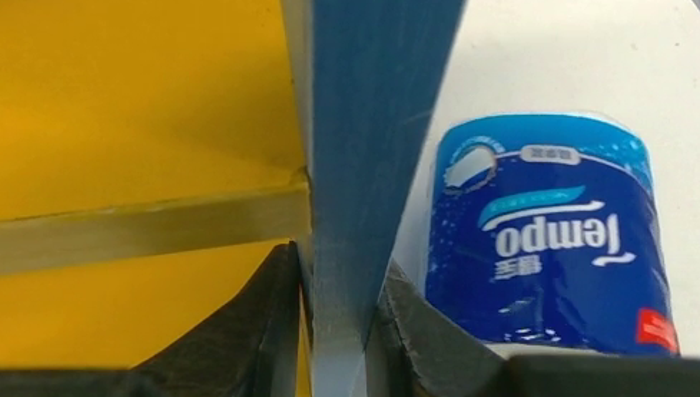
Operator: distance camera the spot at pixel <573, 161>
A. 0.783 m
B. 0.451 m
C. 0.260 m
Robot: C
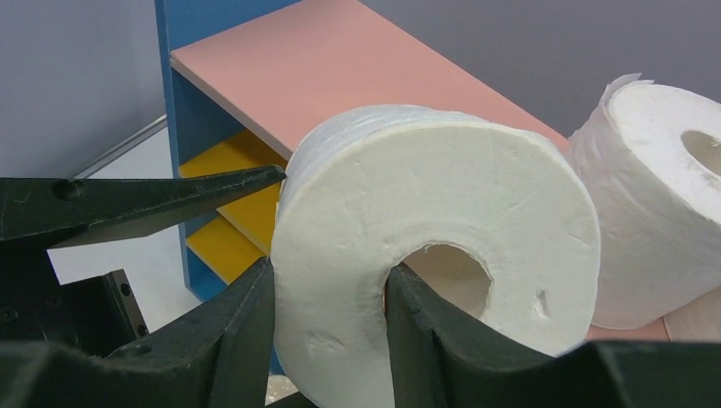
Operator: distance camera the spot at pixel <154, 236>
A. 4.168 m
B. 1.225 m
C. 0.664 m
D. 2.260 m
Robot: C
